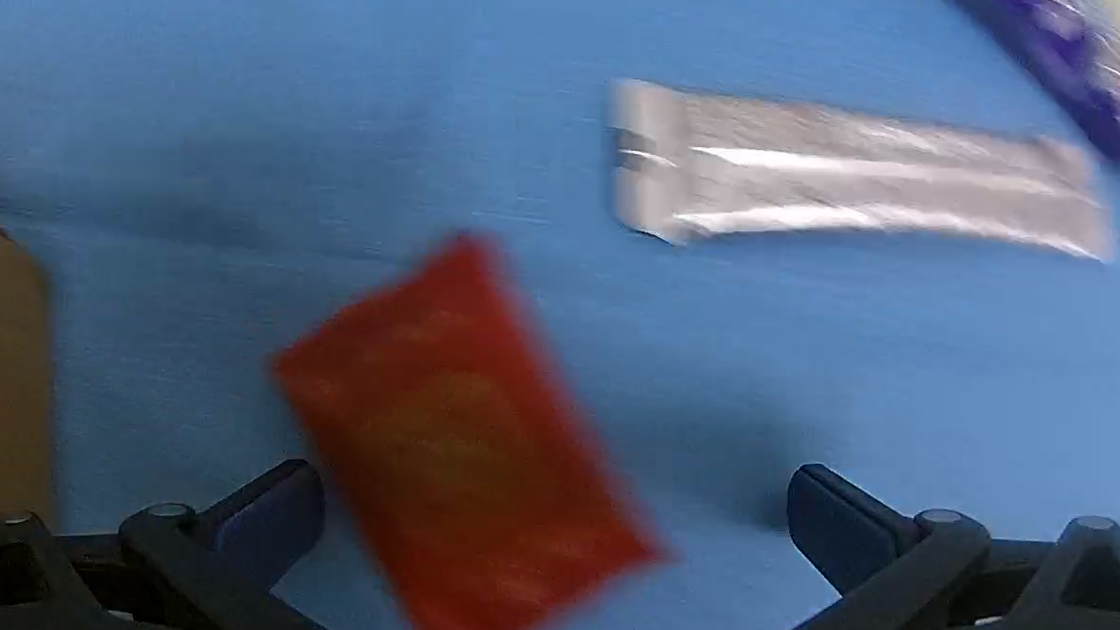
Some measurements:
**Sorting the image centre and the long silver wrapper near (857, 179) by x ascending, which comes first, the centre or the object?
(1) the centre
(2) the object**
(1) the centre

**In this frame rotated by 180 degrees, is the long silver wrapper near (857, 179) to the left or right of the purple wrapper near (1048, 31)?
(1) right
(2) left**
(1) right

**Scanning the image column by column from right to left, which do you reach first, the purple wrapper near (1048, 31) or the flat red packet near (460, 451)?
(1) the flat red packet
(2) the purple wrapper**
(2) the purple wrapper

